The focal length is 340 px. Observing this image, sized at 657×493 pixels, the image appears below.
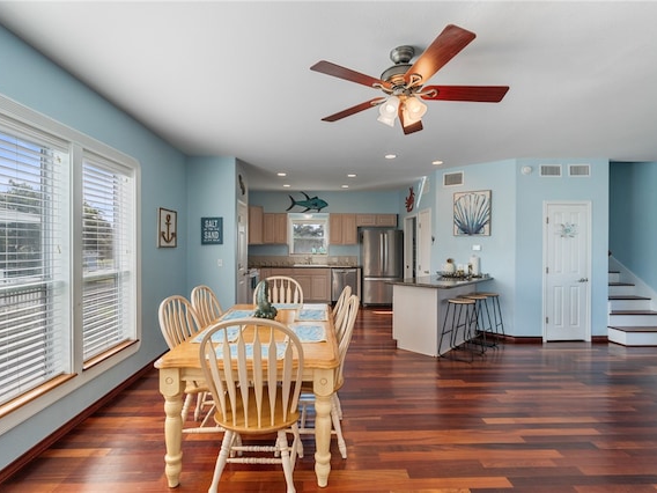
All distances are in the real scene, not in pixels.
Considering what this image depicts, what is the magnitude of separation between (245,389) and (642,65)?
10.3ft

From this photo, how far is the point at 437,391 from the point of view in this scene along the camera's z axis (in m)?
3.08

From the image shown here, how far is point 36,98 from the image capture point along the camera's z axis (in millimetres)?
2032

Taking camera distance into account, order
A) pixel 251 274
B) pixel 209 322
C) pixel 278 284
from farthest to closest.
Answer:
1. pixel 278 284
2. pixel 251 274
3. pixel 209 322

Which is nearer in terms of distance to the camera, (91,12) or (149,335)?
(91,12)

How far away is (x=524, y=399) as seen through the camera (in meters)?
2.94

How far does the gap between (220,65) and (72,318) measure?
6.61ft

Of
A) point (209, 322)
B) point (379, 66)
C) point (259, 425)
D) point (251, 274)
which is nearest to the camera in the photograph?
point (259, 425)

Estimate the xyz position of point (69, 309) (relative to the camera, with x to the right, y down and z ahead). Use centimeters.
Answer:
(-181, 44, 232)

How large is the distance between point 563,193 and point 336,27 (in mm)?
4435

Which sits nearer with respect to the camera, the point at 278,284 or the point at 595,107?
the point at 595,107

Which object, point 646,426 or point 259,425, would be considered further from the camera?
point 646,426

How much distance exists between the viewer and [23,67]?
6.36 ft

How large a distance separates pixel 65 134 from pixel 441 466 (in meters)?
3.23

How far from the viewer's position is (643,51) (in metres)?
2.08

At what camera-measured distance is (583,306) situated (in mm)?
4809

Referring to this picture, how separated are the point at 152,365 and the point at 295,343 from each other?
107 inches

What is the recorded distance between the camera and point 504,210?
4.87 metres

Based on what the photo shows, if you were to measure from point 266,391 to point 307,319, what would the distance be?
0.64 m

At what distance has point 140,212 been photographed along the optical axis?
10.7 feet

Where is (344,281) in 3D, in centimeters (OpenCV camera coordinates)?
(34, 79, 755)

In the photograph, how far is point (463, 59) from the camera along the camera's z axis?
2.14 metres

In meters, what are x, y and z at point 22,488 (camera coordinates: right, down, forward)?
(-1.65, 1.31, 1.78)
